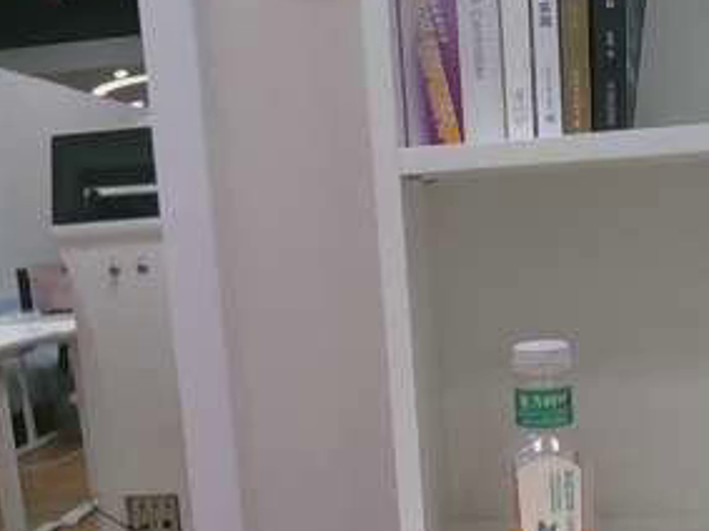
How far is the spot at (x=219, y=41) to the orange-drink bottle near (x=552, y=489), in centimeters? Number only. 53.6
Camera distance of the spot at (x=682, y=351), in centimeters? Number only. 90.2
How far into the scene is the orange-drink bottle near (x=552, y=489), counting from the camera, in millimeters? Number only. 664
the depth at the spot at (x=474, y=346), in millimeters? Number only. 932
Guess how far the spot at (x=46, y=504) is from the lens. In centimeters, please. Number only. 383.5
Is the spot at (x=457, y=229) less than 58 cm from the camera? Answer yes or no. no
